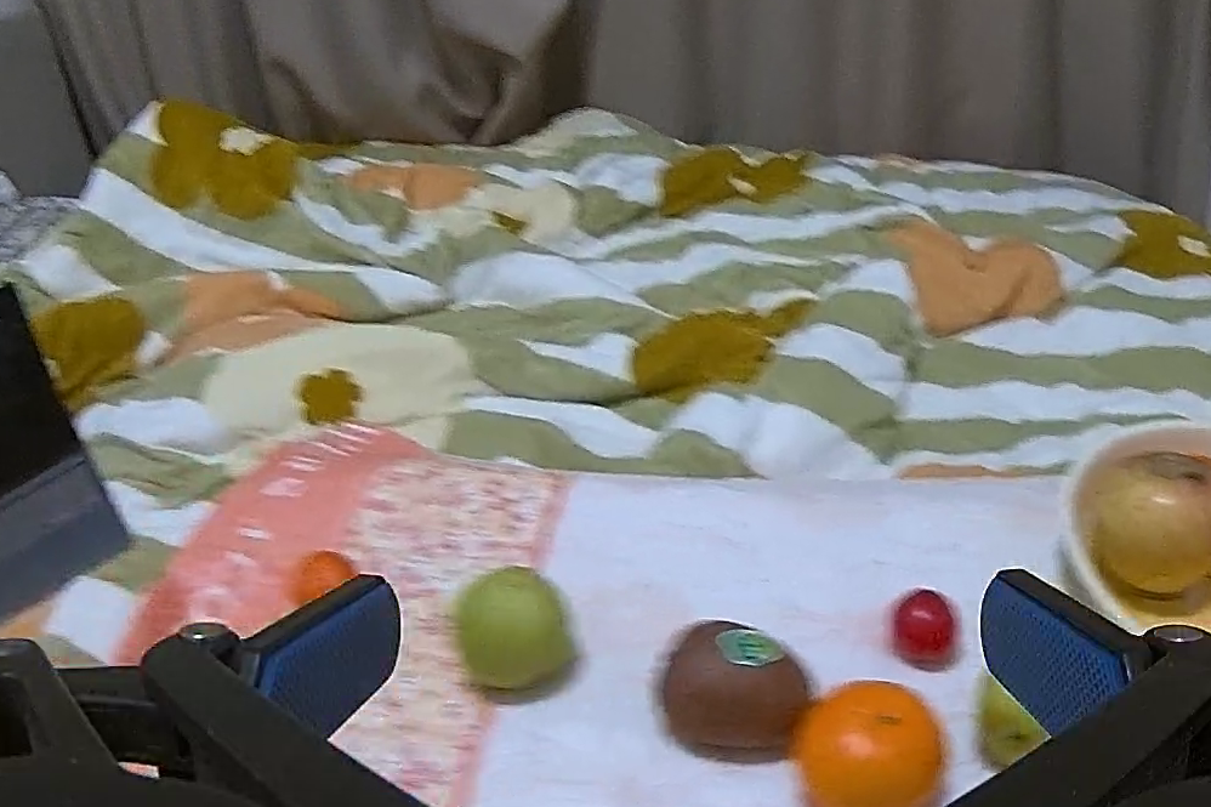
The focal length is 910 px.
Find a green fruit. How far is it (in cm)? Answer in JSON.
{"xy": [511, 623], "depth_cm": 35.6}
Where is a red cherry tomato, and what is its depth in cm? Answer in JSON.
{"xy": [922, 618], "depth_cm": 37.4}
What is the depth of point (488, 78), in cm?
140.5
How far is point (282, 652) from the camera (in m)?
0.10
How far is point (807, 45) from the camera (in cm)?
143.6
